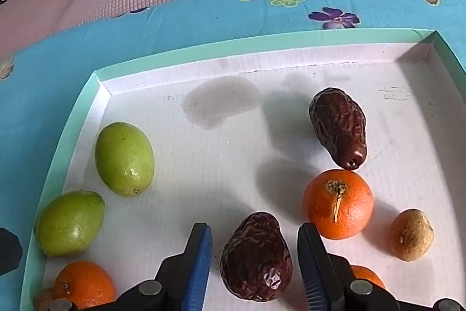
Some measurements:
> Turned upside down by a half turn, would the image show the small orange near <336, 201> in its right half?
no
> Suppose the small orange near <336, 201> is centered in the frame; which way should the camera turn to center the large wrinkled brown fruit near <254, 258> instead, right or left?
left
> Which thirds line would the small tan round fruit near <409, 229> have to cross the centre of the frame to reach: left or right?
left
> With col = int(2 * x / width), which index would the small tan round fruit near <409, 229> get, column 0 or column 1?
column 1
